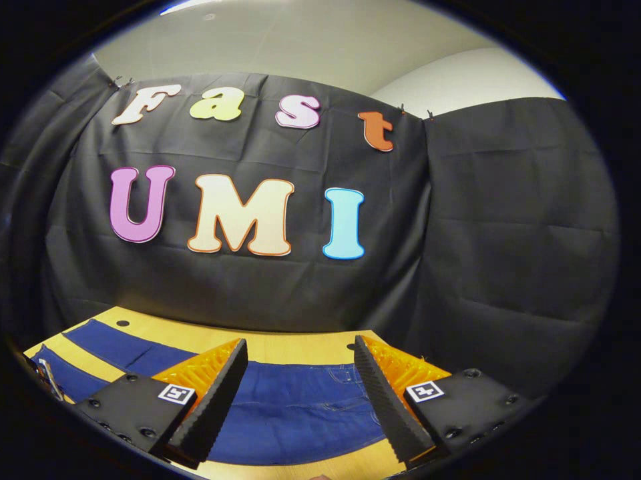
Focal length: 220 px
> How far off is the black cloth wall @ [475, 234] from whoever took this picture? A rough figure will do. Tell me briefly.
It's 29 inches away.
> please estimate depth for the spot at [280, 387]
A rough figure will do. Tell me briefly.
Approximately 16 inches.
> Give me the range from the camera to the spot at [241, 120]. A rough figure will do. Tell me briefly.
Depth: 25 inches.
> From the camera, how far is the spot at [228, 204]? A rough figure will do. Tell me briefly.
It's about 25 inches away.
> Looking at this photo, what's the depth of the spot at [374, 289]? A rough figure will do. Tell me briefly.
Approximately 34 inches.
